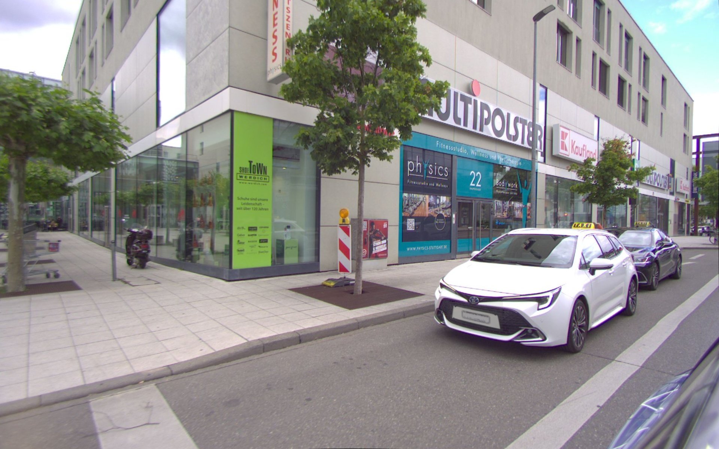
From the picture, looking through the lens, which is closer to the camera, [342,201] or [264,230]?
[264,230]

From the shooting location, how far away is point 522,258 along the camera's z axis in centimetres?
537

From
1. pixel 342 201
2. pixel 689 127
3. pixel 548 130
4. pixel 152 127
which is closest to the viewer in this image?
pixel 342 201

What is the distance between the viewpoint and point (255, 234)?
334 inches

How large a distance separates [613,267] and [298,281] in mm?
5839

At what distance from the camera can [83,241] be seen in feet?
77.1

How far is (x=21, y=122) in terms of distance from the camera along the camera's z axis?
6.42 metres

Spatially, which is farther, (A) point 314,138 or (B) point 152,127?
(B) point 152,127

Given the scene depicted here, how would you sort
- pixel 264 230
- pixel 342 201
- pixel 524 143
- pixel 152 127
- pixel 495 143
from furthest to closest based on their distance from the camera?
pixel 524 143
pixel 495 143
pixel 152 127
pixel 342 201
pixel 264 230

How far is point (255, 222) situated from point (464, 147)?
8.63 m

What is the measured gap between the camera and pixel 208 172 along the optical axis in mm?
11088

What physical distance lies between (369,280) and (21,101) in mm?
7252

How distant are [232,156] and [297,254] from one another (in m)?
3.14

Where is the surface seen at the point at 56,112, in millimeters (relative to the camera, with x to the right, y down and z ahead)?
(-5478, -1896, 6824)

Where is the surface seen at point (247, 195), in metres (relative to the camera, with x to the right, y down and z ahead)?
(-2.41, -0.54, 8.34)

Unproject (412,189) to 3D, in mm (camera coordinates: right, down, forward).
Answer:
(1886, -957, 12055)

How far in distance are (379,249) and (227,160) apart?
4.62 meters

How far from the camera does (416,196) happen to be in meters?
12.2

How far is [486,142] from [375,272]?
821cm

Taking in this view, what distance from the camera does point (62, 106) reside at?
6972 millimetres

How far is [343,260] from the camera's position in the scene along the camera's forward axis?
8213 mm

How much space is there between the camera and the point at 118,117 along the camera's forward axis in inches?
324

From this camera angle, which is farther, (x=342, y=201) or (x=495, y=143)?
(x=495, y=143)
